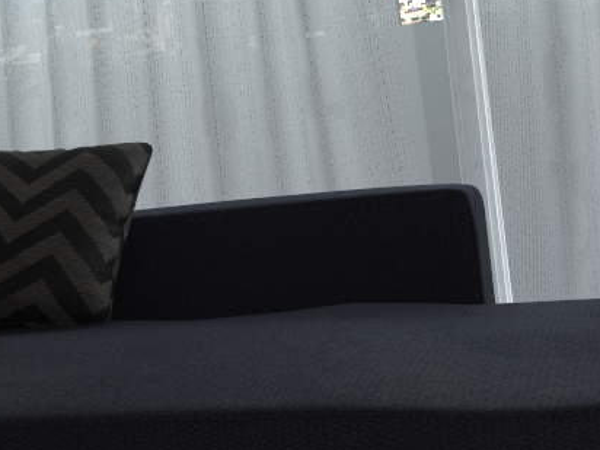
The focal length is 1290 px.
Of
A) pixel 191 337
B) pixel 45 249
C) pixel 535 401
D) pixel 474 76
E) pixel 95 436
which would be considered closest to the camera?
pixel 535 401

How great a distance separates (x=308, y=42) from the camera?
2.92 meters

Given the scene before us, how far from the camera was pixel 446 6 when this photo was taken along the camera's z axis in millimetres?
2961

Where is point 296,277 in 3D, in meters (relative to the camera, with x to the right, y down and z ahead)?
(-0.01, 0.09, 2.33)

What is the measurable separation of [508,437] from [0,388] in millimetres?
660

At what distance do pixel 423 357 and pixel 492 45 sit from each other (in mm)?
1293

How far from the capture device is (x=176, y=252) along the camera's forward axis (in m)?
2.38

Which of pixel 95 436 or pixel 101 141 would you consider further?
pixel 101 141

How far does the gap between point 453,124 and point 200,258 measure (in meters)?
0.88

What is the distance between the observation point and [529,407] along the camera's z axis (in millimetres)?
1426

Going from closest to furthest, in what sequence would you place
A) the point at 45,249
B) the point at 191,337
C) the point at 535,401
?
the point at 535,401, the point at 191,337, the point at 45,249

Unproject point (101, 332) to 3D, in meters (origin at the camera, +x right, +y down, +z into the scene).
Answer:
(-0.32, 0.17, 2.03)

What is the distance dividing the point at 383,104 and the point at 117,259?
891 mm

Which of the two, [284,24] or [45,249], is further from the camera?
[284,24]

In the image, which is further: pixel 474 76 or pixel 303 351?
pixel 474 76

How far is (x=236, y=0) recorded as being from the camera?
3.02 metres

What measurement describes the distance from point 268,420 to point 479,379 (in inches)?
10.1

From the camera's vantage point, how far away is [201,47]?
2.98m

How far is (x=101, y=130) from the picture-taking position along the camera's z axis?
3.06 m

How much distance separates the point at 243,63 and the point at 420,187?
0.85m

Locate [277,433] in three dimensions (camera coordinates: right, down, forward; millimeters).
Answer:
(-27, 235, 1481)

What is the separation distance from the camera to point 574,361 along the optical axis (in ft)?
5.40

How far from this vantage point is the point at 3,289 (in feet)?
7.36
